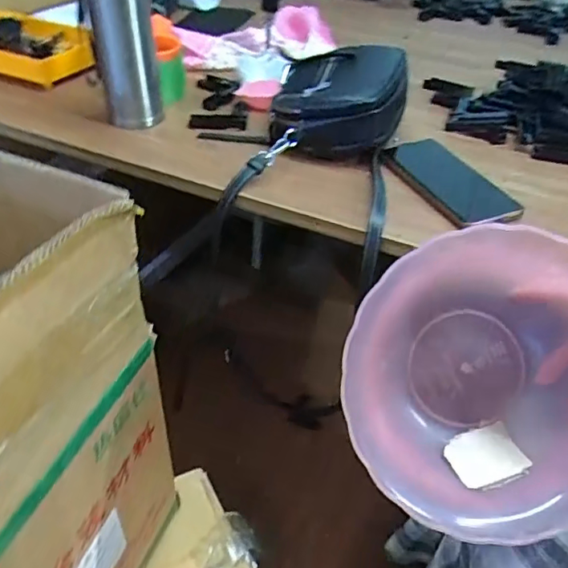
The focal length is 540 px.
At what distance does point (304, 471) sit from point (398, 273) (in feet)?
2.446

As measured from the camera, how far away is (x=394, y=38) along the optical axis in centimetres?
102.6

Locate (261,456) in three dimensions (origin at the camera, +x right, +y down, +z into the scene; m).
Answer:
(-0.044, 0.330, 1.033)

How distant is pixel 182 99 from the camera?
0.717m

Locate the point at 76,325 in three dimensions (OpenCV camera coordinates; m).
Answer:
(-0.155, 0.031, 0.403)

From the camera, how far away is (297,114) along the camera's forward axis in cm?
59.0

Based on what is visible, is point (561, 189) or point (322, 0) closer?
point (561, 189)

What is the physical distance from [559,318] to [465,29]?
0.770 metres

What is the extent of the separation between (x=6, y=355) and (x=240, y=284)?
3.648 ft

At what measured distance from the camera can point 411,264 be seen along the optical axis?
15.20 inches

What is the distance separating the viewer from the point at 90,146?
0.630 meters

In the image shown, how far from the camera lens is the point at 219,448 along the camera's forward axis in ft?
3.379

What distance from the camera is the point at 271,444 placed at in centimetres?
103.5

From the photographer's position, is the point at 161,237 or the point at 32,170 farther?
the point at 161,237

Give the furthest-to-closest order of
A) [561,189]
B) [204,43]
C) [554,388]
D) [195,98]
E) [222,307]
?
[222,307]
[204,43]
[195,98]
[561,189]
[554,388]

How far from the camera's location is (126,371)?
486mm

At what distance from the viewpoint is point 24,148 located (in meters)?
0.654

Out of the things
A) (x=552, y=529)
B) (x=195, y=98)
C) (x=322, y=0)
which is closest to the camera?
(x=552, y=529)

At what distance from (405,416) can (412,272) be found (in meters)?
0.117

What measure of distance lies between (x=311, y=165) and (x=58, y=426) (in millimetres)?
375

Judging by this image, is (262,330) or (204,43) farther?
(262,330)

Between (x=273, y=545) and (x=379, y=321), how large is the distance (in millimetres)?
753

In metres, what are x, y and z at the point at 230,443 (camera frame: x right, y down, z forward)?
(-0.102, 0.304, 1.032)
